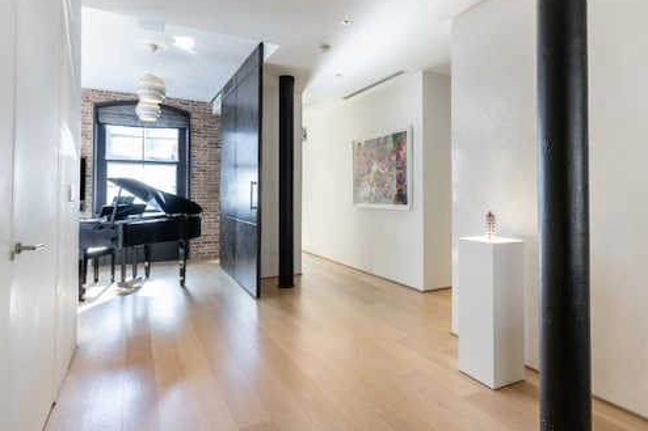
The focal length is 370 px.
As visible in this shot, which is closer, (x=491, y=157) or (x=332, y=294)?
(x=491, y=157)

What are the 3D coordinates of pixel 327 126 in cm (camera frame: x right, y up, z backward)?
(7, 176, -708)

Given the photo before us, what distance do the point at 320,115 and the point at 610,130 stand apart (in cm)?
564

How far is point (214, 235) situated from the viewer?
7285mm

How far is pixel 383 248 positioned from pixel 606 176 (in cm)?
354

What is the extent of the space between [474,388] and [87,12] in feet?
15.6

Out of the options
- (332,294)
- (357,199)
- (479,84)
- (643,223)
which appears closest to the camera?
(643,223)

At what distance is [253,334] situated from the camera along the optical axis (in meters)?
3.42

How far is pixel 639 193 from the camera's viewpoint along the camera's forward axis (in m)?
2.06

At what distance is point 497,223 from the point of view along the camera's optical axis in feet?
9.65

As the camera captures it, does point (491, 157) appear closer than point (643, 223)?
No

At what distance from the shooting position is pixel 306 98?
6224 millimetres

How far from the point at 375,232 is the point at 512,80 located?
3.31 m

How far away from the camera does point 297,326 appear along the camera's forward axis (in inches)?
142

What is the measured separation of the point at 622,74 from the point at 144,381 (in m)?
3.65

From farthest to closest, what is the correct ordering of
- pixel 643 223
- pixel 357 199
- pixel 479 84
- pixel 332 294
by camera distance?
pixel 357 199
pixel 332 294
pixel 479 84
pixel 643 223

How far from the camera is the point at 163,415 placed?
219cm

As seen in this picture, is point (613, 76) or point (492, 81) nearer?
point (613, 76)

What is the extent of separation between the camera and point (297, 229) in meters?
5.67

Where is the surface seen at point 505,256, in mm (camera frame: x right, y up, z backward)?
(1249, -275, -2490)

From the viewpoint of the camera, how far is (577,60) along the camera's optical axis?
1671 mm

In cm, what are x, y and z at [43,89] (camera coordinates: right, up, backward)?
(-149, 67, -196)

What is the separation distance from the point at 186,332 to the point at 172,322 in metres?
0.33
